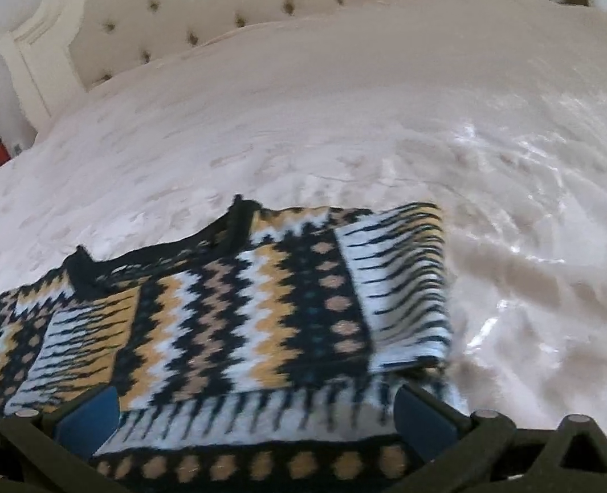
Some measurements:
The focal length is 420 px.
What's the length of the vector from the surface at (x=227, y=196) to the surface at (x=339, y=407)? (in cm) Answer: 27.0 centimeters.
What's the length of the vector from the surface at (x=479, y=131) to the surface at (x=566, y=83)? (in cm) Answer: 18.6 centimeters.
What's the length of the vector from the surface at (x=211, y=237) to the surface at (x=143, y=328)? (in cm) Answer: 10.5 centimeters.
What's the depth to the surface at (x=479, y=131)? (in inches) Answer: 14.3 inches.
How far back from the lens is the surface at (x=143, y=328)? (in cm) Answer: 24.8 centimeters.
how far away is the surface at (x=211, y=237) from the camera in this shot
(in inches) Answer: 13.1 inches.
